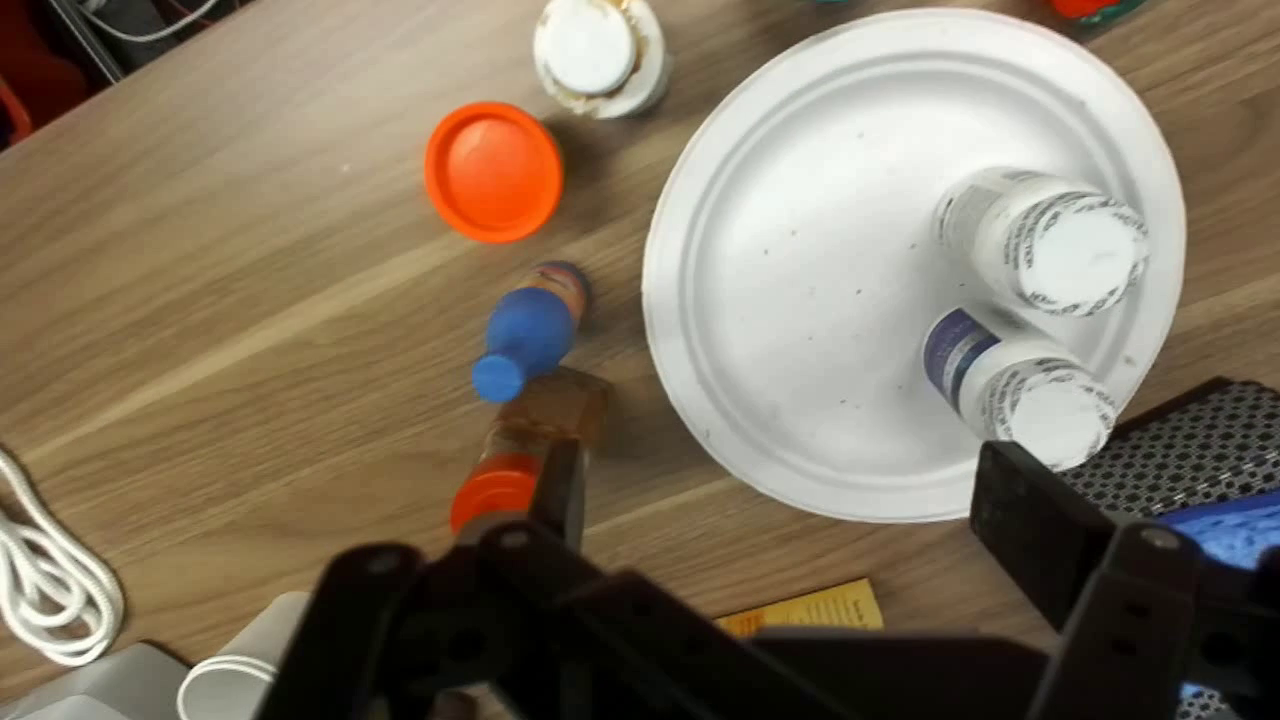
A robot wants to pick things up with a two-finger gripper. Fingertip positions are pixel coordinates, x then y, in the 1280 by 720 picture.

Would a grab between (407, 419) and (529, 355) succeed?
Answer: No

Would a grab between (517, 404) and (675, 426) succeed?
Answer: No

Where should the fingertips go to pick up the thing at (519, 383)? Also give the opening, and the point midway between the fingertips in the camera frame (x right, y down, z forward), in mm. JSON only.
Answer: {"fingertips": [[478, 305], [572, 377]], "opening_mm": 42, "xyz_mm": [-42, -8, 262]}

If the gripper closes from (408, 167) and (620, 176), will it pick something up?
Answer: Yes

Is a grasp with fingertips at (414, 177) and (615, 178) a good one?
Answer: Yes

